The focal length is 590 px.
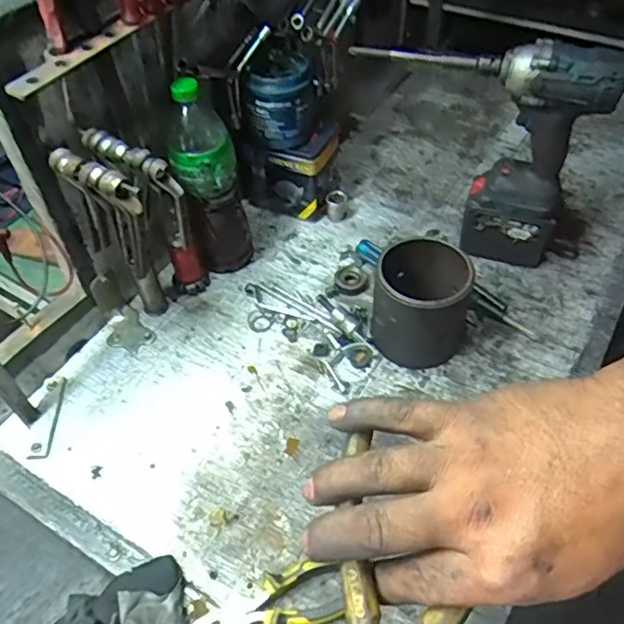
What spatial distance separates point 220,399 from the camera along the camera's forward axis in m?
0.715

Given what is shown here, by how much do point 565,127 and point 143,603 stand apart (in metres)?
0.689

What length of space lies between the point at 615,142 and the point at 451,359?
57.9 cm

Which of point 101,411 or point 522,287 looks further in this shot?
point 522,287

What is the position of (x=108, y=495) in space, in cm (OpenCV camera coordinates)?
(-22.2, 20.0, 64.3)

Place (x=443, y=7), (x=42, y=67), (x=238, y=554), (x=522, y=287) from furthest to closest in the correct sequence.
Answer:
(x=443, y=7), (x=522, y=287), (x=238, y=554), (x=42, y=67)

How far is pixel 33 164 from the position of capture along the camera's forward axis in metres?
0.588

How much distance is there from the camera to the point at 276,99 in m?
0.773

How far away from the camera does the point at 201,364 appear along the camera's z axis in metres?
0.745

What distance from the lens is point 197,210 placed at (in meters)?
0.768

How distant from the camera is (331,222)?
2.971 ft

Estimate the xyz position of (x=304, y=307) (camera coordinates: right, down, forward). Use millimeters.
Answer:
(-10, -6, 795)

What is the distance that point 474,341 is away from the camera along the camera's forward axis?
2.493ft

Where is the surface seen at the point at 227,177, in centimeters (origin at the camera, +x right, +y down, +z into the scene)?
(-10.4, -16.6, 72.8)

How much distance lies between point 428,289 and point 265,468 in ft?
0.960

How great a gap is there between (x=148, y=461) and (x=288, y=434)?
0.161 meters

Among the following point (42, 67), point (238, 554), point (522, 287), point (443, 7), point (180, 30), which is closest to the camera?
point (42, 67)

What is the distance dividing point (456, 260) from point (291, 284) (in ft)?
0.768

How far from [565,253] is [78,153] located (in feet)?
2.180

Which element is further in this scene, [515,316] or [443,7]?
[443,7]

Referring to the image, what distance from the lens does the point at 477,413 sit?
0.907 ft

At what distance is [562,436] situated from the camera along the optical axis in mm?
255

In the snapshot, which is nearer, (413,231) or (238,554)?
(238,554)
